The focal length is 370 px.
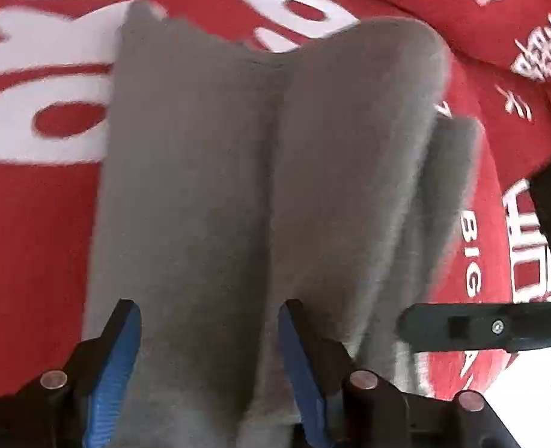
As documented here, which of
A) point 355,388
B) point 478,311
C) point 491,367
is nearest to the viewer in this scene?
point 355,388

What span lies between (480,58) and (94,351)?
0.65 metres

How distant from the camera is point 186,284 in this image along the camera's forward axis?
0.17m

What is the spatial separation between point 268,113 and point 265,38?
0.13 metres

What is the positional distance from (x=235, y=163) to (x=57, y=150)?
0.11m

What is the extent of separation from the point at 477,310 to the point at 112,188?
0.598 ft

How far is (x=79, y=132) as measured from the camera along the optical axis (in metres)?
0.20

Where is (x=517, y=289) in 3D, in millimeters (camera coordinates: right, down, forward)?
(381, 102, 481)

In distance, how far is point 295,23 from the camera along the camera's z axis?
305 millimetres

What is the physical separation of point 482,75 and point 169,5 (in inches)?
20.66

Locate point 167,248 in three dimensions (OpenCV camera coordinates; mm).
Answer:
(-51, 12, 170)

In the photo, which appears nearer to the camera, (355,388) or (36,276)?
(355,388)

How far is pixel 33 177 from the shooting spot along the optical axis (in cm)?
17.8

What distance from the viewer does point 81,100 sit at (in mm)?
199

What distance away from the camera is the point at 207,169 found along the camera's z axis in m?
0.18

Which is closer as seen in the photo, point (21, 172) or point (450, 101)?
point (21, 172)

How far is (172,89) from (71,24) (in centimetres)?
11.0

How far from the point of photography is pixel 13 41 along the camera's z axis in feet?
0.59

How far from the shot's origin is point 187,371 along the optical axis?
0.16 metres

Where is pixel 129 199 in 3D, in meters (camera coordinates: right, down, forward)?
(-0.073, -0.012, 0.175)

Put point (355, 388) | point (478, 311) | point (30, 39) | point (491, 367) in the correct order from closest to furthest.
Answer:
point (355, 388) < point (478, 311) < point (30, 39) < point (491, 367)

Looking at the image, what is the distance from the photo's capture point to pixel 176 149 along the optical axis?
18.0cm

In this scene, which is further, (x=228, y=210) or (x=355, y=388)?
(x=228, y=210)
